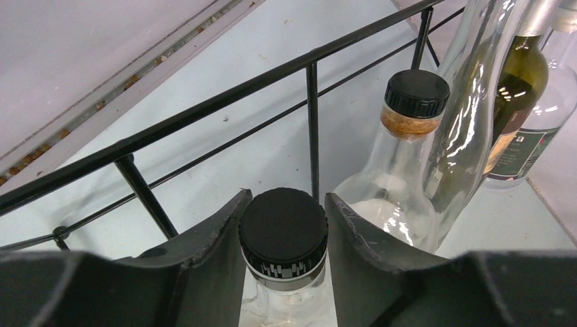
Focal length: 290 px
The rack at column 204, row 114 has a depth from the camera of 10.3 cm.
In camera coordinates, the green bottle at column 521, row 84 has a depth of 24.3 cm.
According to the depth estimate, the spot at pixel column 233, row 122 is 31.7 cm from the camera.
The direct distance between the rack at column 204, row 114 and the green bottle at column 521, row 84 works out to 26.9 cm.
